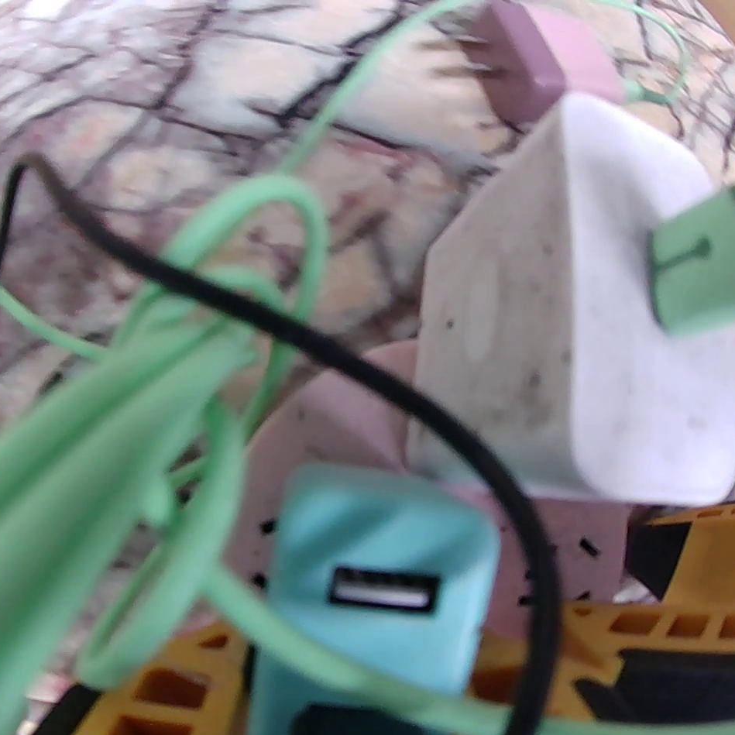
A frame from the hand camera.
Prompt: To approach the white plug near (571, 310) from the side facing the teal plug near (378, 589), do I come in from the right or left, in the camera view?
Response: left

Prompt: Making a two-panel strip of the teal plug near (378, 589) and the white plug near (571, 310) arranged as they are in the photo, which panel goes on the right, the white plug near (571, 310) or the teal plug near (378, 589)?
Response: the white plug

